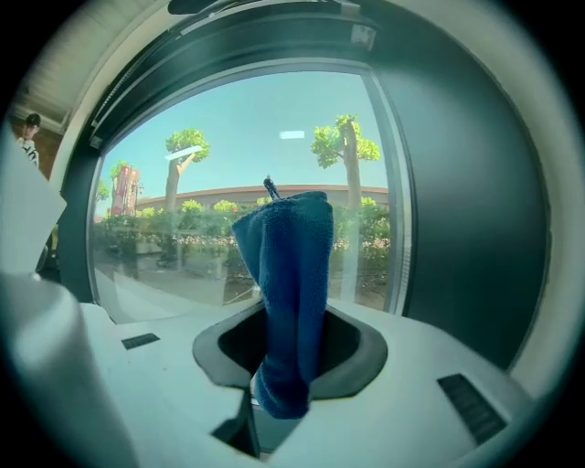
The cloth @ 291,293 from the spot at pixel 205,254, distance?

The cloth @ 291,293 and the spot at pixel 205,254 are 30.1 centimeters apart.

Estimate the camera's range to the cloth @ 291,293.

The cloth @ 291,293 appears at a camera distance of 7.4 centimeters.

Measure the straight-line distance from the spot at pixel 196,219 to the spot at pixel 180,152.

The 3D distance between the spot at pixel 196,219 and the spot at pixel 180,152 comes to 19.5 centimeters.

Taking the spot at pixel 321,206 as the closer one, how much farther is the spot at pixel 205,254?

The depth gap between the spot at pixel 321,206 and the farther spot at pixel 205,254 is 21.1 centimeters.

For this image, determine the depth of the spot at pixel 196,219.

From the lens, the spot at pixel 196,219 is about 28.7 centimeters away.

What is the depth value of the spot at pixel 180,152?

Looking through the camera, the spot at pixel 180,152 is about 27.5 centimeters away.

